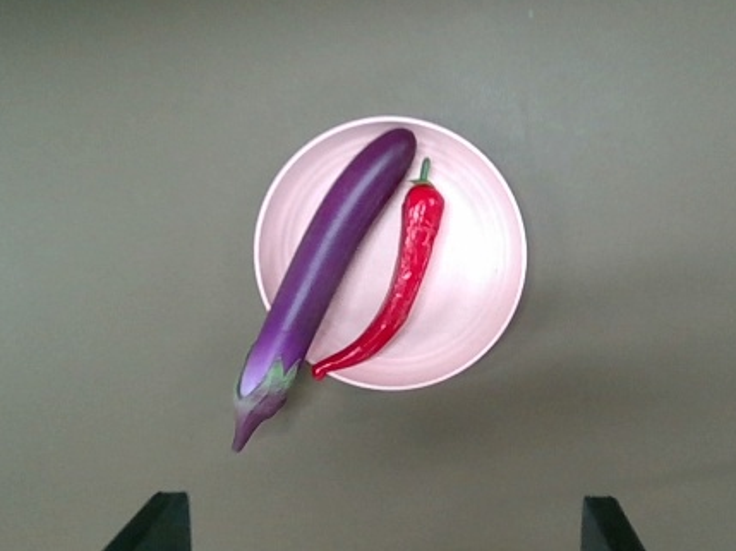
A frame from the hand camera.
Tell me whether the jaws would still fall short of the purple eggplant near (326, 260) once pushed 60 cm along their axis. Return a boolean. False
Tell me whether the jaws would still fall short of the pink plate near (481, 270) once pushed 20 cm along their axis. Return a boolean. True
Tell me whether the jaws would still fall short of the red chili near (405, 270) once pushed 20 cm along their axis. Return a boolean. True
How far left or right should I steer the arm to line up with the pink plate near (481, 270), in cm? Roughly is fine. 5 cm right.
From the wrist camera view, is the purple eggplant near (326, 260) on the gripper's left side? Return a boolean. True
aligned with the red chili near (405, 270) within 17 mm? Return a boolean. False
